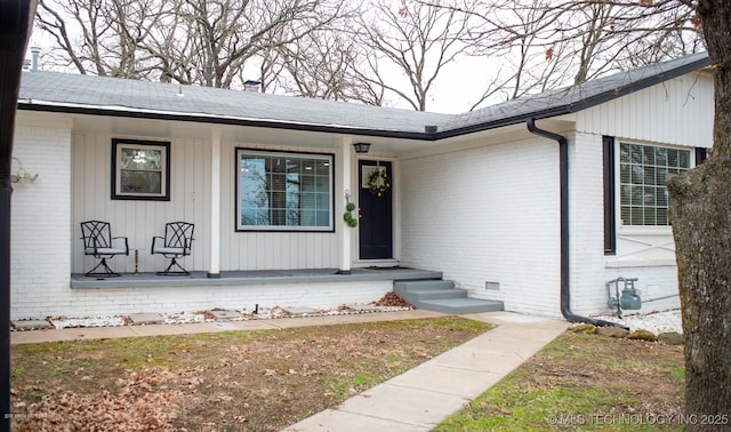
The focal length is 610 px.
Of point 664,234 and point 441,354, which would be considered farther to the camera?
point 664,234

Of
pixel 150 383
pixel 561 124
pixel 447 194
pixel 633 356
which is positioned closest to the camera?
pixel 150 383

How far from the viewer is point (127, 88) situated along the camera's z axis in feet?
33.0

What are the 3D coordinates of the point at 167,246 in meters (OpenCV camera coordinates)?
(-3.22, 0.49, 9.85)

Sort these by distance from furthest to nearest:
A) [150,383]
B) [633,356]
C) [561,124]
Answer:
[561,124]
[633,356]
[150,383]

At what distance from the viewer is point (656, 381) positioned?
16.7 feet

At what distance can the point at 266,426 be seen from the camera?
392cm

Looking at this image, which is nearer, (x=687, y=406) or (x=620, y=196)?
(x=687, y=406)

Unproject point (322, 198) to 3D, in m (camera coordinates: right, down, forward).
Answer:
(-0.80, -0.33, 11.29)

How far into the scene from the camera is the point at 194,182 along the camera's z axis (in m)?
10.2

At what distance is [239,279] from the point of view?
8.92m

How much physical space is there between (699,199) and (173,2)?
64.0 ft

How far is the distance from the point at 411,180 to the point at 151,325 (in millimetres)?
5837

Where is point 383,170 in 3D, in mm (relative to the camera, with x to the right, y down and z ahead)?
(346, -882, 11844)

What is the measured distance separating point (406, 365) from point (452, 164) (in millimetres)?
5644

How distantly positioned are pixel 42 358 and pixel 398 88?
20334 mm

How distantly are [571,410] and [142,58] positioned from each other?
1852 cm

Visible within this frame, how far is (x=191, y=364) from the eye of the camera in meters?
5.55

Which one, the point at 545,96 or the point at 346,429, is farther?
the point at 545,96

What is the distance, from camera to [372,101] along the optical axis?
79.8 ft

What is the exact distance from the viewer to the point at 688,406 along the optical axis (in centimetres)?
337

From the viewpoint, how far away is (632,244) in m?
9.18

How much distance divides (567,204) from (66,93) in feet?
23.2
